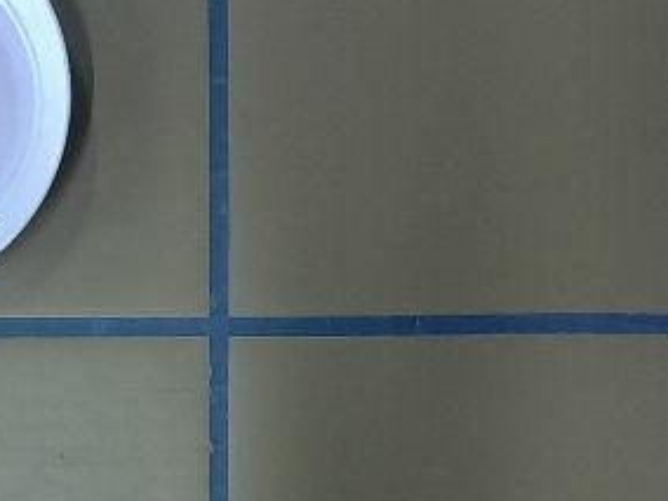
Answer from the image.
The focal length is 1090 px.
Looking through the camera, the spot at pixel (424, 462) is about 0.54 m away.
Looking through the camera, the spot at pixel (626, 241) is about 0.55 m away.
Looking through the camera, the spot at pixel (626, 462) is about 0.55 m away.
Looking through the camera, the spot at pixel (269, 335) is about 0.54 m away.
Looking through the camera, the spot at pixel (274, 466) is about 0.54 m away.
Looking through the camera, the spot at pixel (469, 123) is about 0.55 m away.
